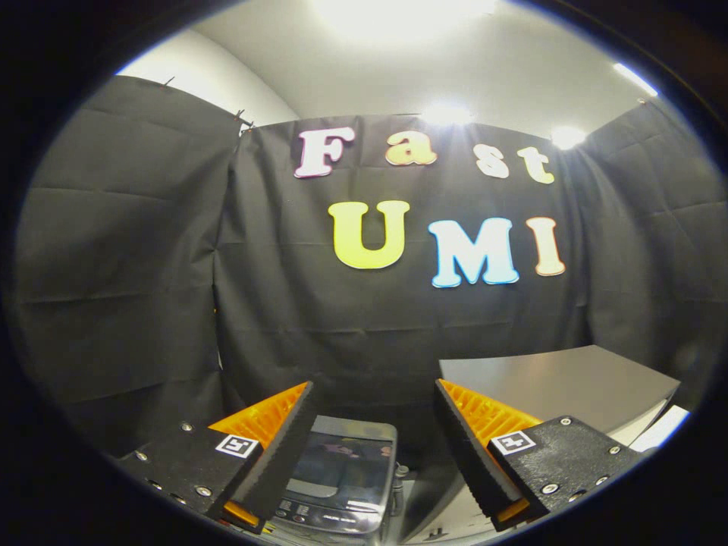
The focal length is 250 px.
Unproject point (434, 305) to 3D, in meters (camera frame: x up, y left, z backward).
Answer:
(-0.141, -0.268, -0.917)

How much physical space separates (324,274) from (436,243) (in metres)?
0.457

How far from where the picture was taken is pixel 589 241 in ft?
2.506

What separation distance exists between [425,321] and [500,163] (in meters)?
0.920

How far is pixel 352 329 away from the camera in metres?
0.922

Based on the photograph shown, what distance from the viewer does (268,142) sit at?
0.995 m

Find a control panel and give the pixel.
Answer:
(327, 516)

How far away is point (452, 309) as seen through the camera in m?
0.905

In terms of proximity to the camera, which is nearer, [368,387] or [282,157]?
[368,387]

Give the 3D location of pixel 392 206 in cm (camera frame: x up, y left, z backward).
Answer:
(31.3, -11.3, -98.0)

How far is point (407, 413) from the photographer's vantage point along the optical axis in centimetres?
87.2

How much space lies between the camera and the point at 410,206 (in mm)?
978

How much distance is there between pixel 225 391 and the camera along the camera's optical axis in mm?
788

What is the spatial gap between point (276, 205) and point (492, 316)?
3.340 feet

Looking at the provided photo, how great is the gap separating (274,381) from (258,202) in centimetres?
83.6

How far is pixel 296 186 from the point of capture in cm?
98.7

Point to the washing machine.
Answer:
(341, 478)

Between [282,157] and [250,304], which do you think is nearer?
[250,304]
